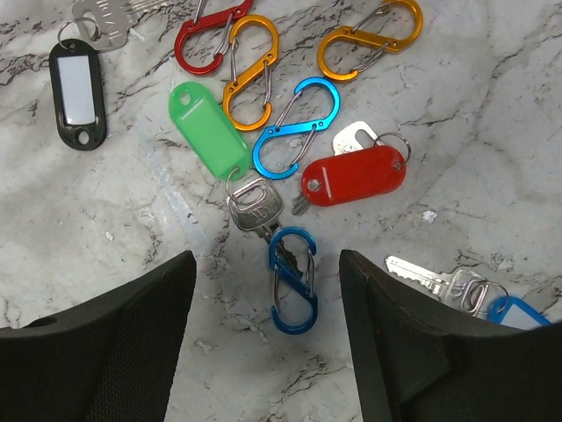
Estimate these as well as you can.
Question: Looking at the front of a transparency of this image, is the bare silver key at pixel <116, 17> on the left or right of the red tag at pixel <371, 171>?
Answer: left

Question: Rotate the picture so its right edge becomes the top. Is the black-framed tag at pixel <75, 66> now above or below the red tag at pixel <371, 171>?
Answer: below

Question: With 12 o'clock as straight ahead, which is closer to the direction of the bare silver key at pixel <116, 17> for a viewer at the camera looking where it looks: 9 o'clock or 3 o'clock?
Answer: 9 o'clock

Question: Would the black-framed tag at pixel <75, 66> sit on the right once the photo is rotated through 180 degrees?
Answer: yes

